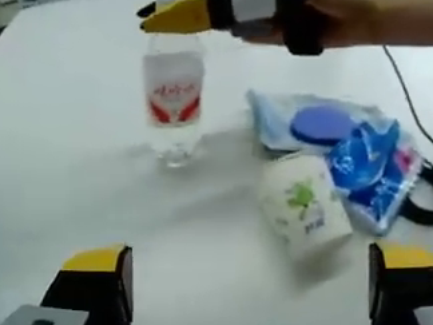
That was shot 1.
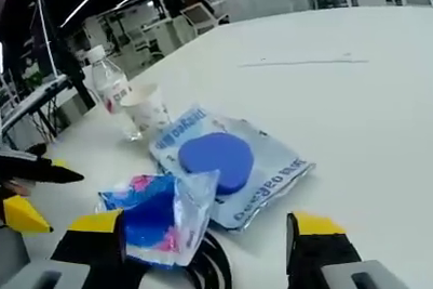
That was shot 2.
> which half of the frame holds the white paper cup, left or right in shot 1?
right
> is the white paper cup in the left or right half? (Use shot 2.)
left
